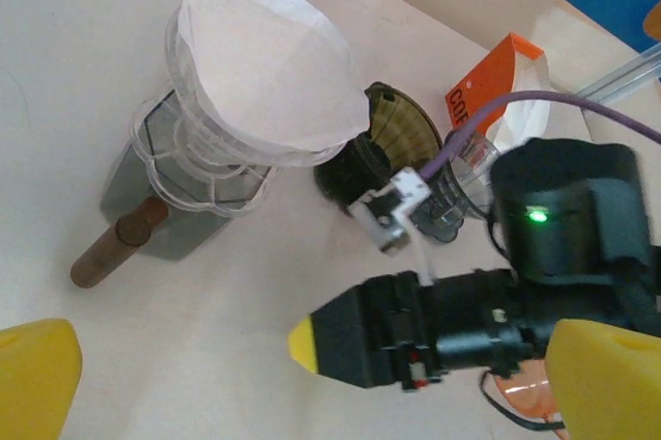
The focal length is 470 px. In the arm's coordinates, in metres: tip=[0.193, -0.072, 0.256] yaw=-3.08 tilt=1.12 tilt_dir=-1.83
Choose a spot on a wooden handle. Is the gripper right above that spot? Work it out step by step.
Wooden handle: pixel (129, 234)
Spot straight below the gripper: (82, 424)
Error right in the image ≈ -0.013 m (measured in the arm's xy plane; from this camera angle, the point appears right of the landing spot)
Error up in the image ≈ 0.080 m
Image right, in the arm's axes = (cos(yaw), sin(yaw)) = (cos(-3.08), sin(-3.08)) = (-0.998, -0.062)
Image up, in the arm's axes = (-sin(yaw), cos(yaw)) = (0.062, -0.998)
Move = error right × image right + error up × image up = -0.013 × (-0.998, -0.062) + 0.080 × (0.062, -0.998) = (0.018, -0.079) m
New position = tip + move = (0.193, -0.072) + (0.018, -0.079) = (0.211, -0.151) m
Distance to move = √(0.018² + (-0.079)²) = 0.081 m
Lined up (within 0.02 m)? 0.081 ≥ 0.02, so no
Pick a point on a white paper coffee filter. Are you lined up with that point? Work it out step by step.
White paper coffee filter: pixel (277, 76)
Spot straight below the gripper: (82, 424)
Error right in the image ≈ 0.021 m
Error up in the image ≈ 0.133 m
Image right, in the arm's axes = (cos(yaw), sin(yaw)) = (cos(-3.08), sin(-3.08)) = (-0.998, -0.062)
Image up, in the arm's axes = (-sin(yaw), cos(yaw)) = (0.062, -0.998)
Move = error right × image right + error up × image up = 0.021 × (-0.998, -0.062) + 0.133 × (0.062, -0.998) = (-0.013, -0.134) m
New position = tip + move = (0.193, -0.072) + (-0.013, -0.134) = (0.180, -0.206) m
Distance to move = √((-0.013)² + (-0.134)²) = 0.135 m
Lined up (within 0.02 m)? 0.135 ≥ 0.02, so no
